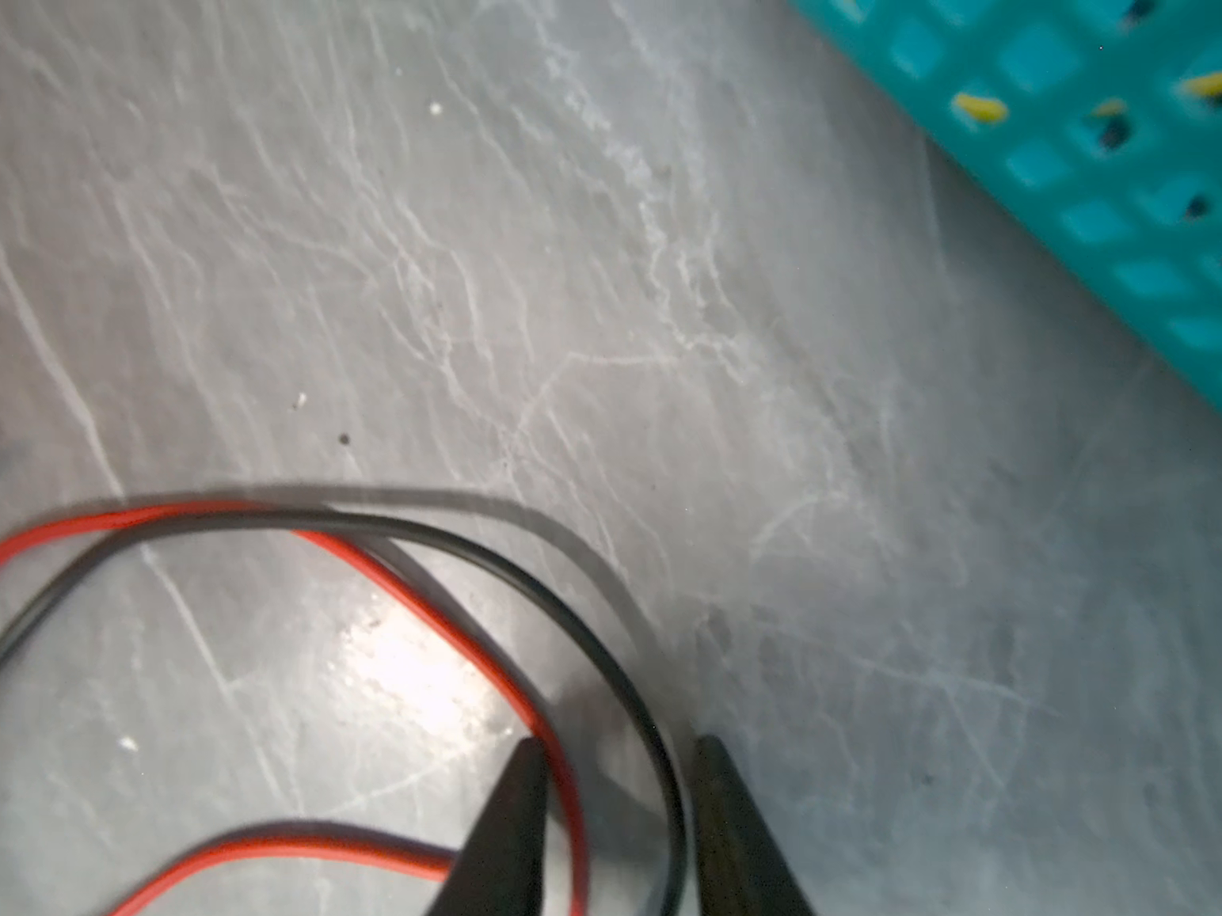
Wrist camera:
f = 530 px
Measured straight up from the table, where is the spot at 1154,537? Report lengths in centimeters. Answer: 0.0
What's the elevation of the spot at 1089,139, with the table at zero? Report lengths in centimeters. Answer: 3.0
